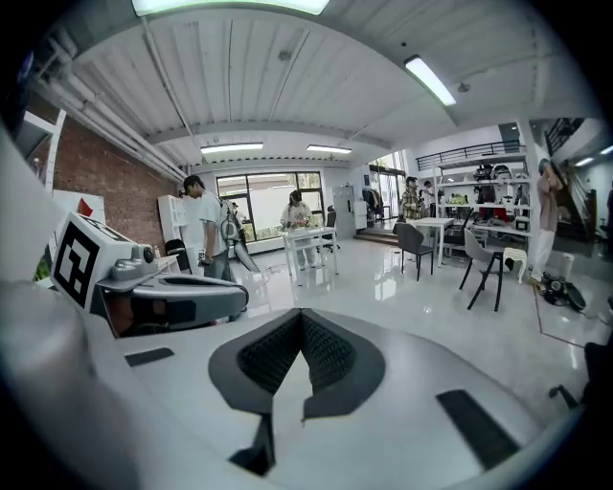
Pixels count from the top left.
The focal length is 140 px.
The z-distance from the camera to the spot at (255, 179) is 428cm.
The z-distance from the camera to the spot at (384, 168) is 465cm.
The z-distance from the camera to the spot at (258, 244) is 437cm.
